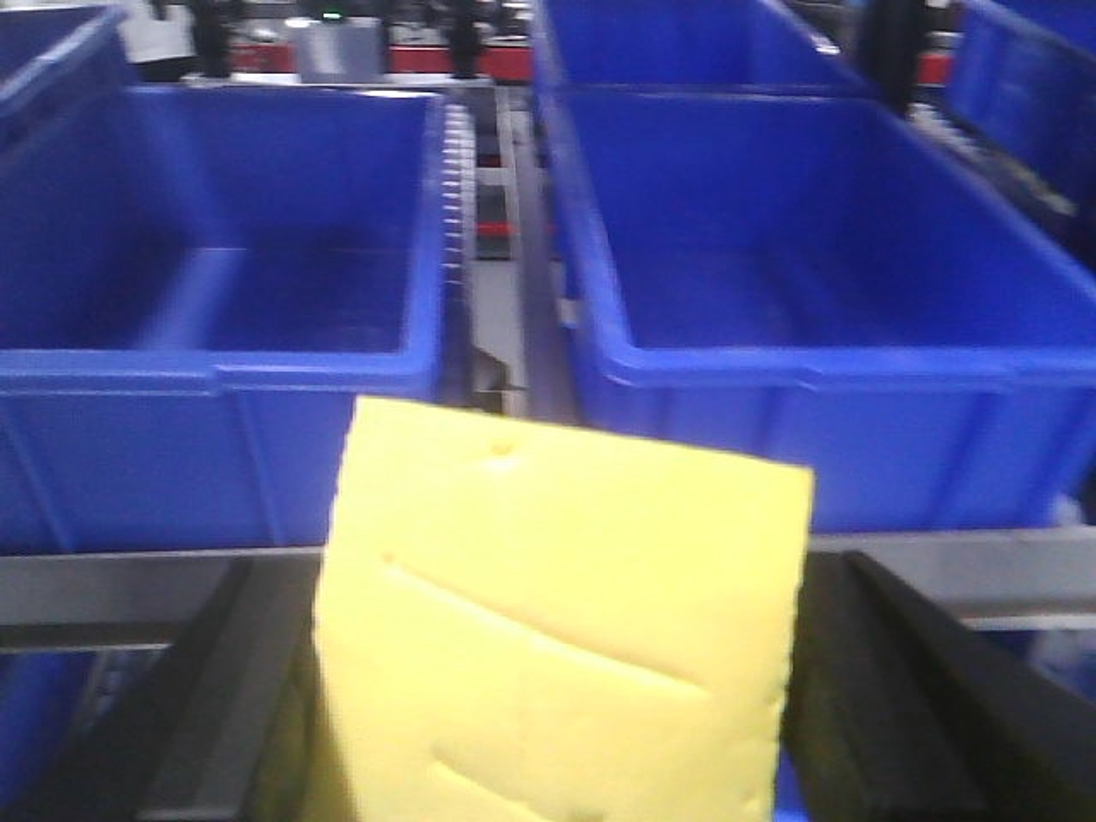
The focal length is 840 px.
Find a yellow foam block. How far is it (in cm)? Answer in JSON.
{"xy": [559, 615], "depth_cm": 8.9}
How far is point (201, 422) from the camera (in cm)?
48.2
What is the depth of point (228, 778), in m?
0.075
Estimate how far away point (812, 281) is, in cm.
87.2
